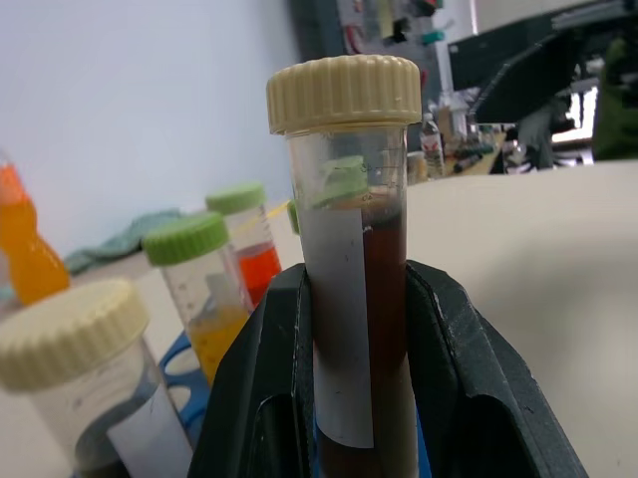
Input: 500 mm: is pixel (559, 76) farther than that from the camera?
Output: No
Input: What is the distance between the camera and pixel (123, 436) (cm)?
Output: Roughly 9.7 cm
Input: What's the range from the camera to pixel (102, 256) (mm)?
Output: Roughly 607 mm
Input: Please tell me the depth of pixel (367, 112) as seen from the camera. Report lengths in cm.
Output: Roughly 7.2 cm
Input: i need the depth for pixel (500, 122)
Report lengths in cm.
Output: Roughly 18.3 cm
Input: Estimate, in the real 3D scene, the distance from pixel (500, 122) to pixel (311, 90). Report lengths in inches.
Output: Roughly 5.6 in
